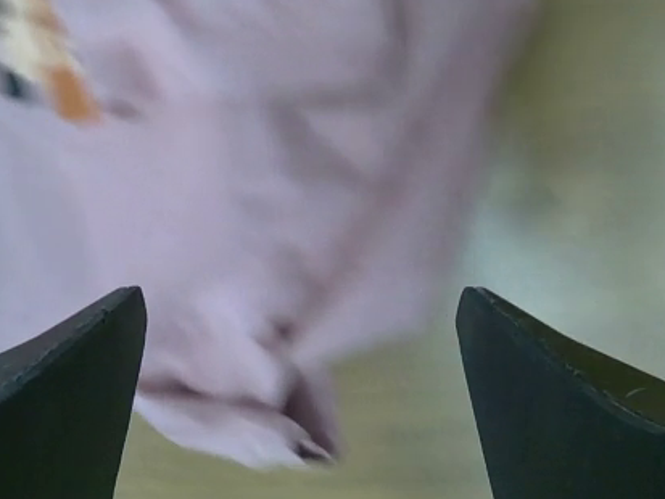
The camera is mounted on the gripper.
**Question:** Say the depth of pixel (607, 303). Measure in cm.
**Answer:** 26.8cm

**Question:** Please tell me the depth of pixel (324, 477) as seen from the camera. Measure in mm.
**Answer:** 339mm

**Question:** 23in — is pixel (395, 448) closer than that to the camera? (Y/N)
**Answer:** Y

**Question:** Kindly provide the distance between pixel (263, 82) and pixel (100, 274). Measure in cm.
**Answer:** 15.2cm

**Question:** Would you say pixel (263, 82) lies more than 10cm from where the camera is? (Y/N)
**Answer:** Y

